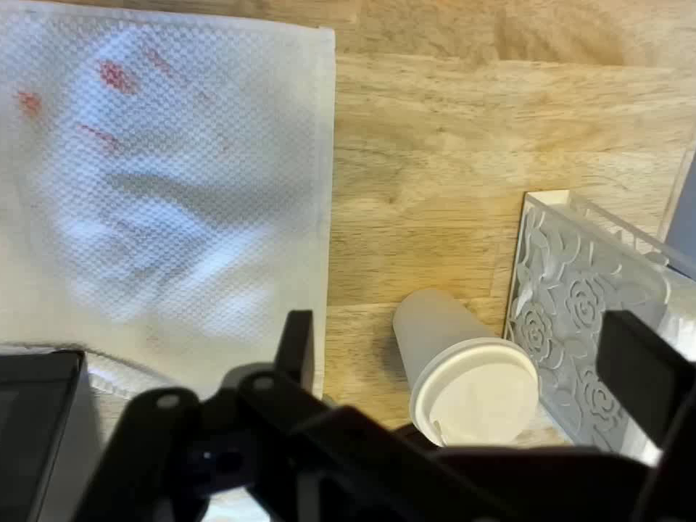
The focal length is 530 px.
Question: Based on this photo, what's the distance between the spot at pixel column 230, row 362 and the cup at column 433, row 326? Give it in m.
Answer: 0.170

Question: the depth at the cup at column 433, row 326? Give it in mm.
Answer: 392

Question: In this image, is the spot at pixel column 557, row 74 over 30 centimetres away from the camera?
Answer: yes

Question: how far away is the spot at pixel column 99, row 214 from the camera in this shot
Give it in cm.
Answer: 36.0

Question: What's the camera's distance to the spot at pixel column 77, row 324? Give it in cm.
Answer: 39.3

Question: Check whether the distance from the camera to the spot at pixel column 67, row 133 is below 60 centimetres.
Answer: yes

